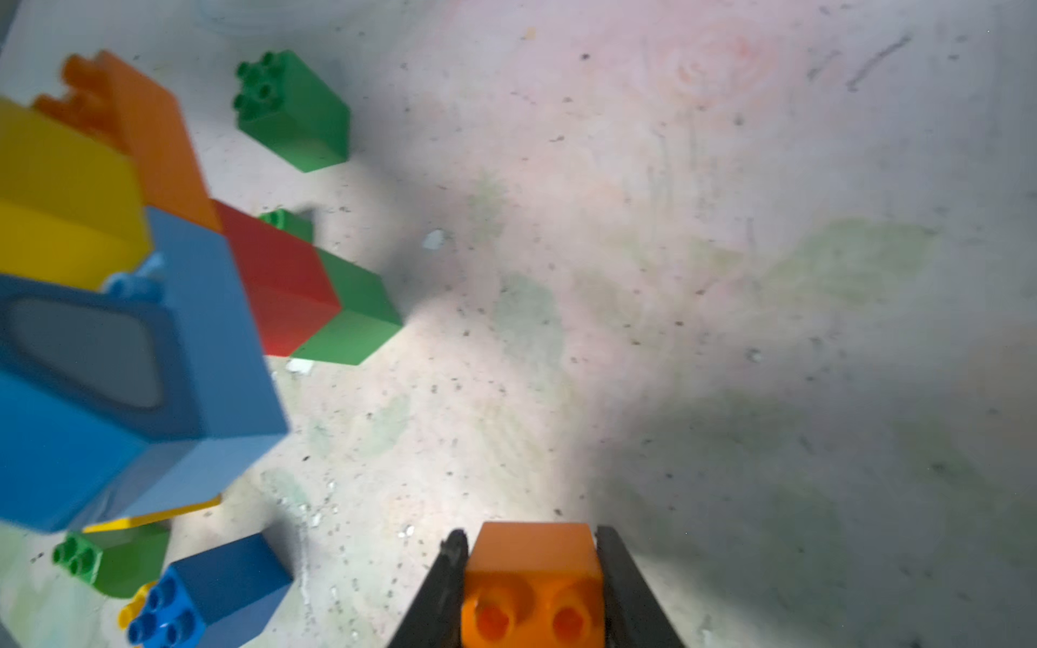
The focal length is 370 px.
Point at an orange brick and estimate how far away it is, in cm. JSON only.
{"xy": [534, 599], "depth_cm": 7.2}
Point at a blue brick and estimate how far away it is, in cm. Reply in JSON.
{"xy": [214, 599], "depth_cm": 15.0}
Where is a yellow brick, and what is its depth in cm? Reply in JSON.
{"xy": [95, 223], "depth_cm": 7.9}
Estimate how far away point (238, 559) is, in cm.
16.9
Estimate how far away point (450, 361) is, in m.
0.170
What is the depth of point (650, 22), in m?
0.166
